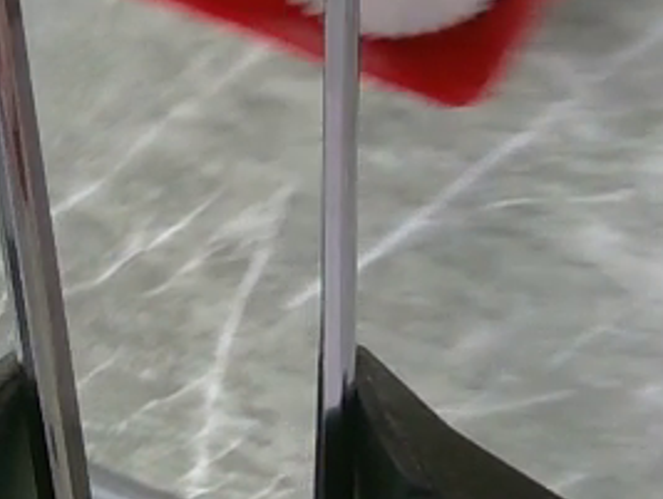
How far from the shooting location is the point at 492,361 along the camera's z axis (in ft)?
1.178

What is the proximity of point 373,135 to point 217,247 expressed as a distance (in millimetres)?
67

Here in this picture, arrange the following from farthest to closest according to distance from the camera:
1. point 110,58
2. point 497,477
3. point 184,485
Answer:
point 184,485, point 110,58, point 497,477

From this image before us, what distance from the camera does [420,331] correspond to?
1.159ft

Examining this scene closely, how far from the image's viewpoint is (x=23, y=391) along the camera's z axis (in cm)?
12.1

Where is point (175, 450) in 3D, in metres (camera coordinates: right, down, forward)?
(-0.062, 0.079, 0.382)

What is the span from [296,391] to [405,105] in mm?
118

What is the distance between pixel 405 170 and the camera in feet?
1.059

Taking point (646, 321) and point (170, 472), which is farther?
point (170, 472)

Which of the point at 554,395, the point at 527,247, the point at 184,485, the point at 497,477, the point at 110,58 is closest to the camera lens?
the point at 497,477

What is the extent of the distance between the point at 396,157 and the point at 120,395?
0.142 metres

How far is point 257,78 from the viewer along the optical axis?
308 mm

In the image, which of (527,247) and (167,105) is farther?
(527,247)

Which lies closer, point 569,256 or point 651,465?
point 569,256

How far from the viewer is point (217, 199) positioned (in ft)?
1.077

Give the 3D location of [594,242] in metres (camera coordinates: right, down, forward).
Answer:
(0.087, -0.003, 0.335)

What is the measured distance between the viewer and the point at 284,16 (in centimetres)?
26.0

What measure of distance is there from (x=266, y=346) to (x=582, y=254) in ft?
0.374

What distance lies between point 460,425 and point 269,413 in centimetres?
7.2

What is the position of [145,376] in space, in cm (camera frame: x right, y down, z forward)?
(-7.1, 4.8, 36.4)

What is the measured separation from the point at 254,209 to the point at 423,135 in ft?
0.201

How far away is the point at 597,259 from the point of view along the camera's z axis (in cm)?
33.8

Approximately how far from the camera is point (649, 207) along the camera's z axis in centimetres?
32.9
